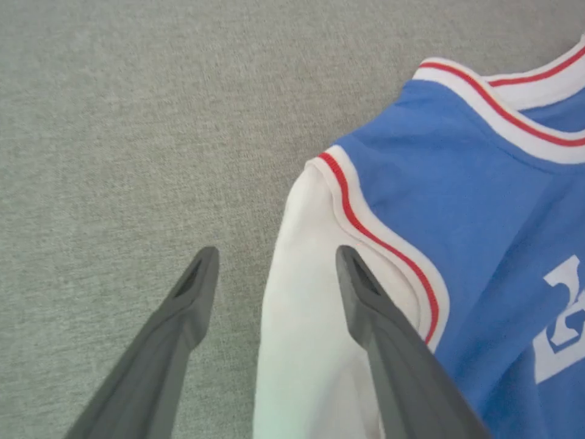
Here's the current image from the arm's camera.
**Compute the depth of the spot at pixel (x=31, y=332) in camera coordinates. (Unit: mm) A rough figure will do.**
Its depth is about 119 mm.

**Compute the depth of the spot at pixel (x=260, y=38) in camera coordinates. (Unit: mm) A rough figure will do.**
Its depth is about 171 mm.

**Compute the depth of the spot at pixel (x=545, y=304) in camera coordinates. (Unit: mm) A rough figure will do.**
Its depth is about 139 mm.

**Compute the depth of the spot at pixel (x=75, y=158) in camera coordinates. (Unit: mm) A rough figure will do.**
Its depth is about 138 mm.

**Compute the depth of the spot at pixel (x=417, y=182) in camera coordinates. (Unit: mm) A rough figure will do.**
Its depth is about 145 mm.

